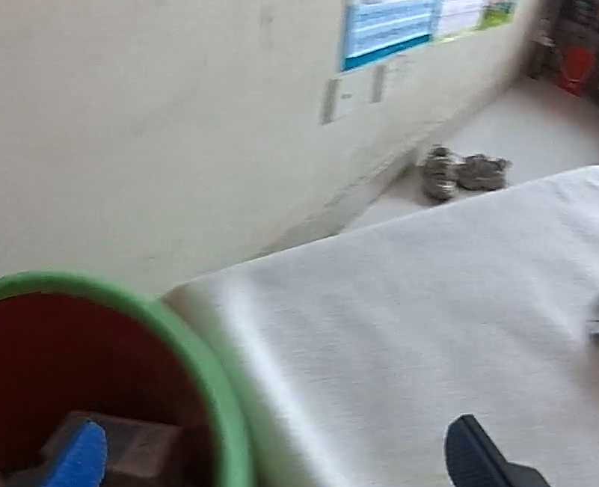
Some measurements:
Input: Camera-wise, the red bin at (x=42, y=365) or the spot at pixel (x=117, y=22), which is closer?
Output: the red bin at (x=42, y=365)
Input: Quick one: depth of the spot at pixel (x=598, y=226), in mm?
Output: about 418 millimeters
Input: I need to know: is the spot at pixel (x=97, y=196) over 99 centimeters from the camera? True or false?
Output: false
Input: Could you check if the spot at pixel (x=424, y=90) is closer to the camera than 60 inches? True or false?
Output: true
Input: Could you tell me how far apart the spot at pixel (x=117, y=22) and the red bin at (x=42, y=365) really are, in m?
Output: about 0.320 meters
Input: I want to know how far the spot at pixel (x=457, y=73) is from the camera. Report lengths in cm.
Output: about 125.0 centimeters
